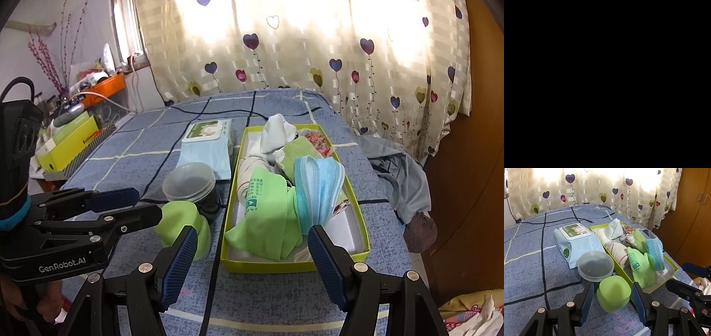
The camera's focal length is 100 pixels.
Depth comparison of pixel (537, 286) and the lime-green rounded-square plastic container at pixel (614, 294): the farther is pixel (537, 286).
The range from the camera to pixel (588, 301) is 88 mm.
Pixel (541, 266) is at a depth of 232 mm.
